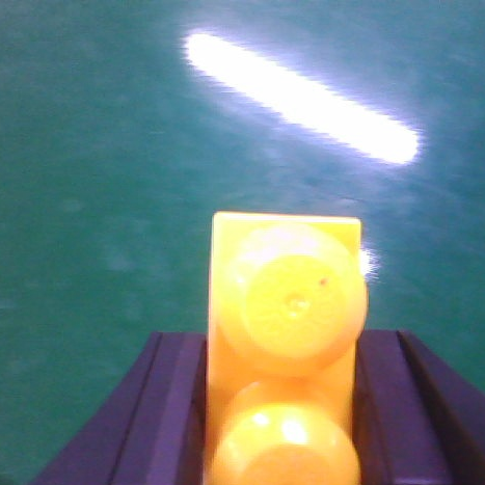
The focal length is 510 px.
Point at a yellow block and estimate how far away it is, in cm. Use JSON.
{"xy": [287, 283], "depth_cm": 9.1}
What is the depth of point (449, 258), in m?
0.32
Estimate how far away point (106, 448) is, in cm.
7.9
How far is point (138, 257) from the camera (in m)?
0.30
